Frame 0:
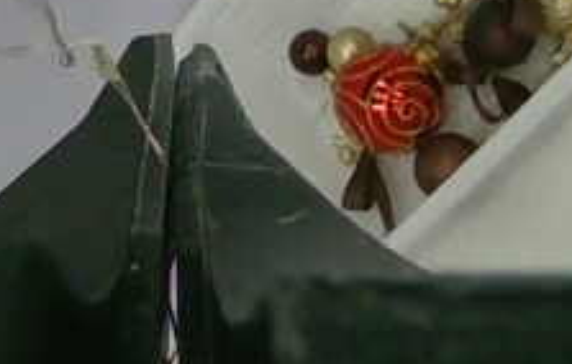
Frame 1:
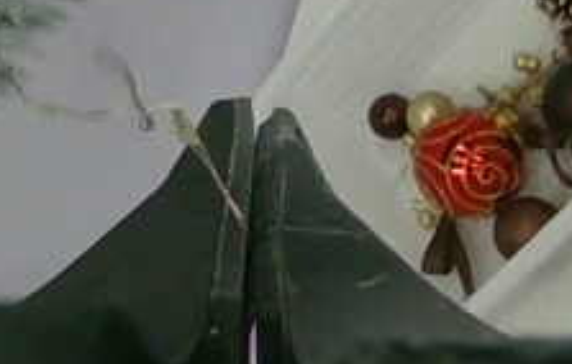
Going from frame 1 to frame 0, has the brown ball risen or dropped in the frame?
risen
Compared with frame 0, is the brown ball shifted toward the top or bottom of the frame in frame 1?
bottom
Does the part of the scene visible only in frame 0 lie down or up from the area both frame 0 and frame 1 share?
down
